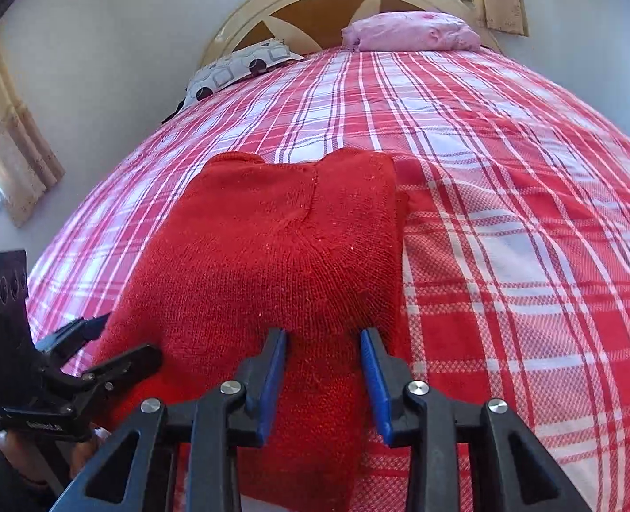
Need to know the nearer one: the spot at (427, 401) or the spot at (505, 376). -> spot at (427, 401)
Need to know the nearer one: the spot at (331, 145) or the spot at (444, 383). -> spot at (444, 383)
Need to know the nearer one: the spot at (118, 159) or the spot at (289, 95). -> spot at (289, 95)
Quick one: depth of the spot at (339, 83)? Answer in mm. Digits only. -> 532
what's the real distance the spot at (444, 383) to the spot at (118, 159)
Answer in mm. Digits only. -> 2042
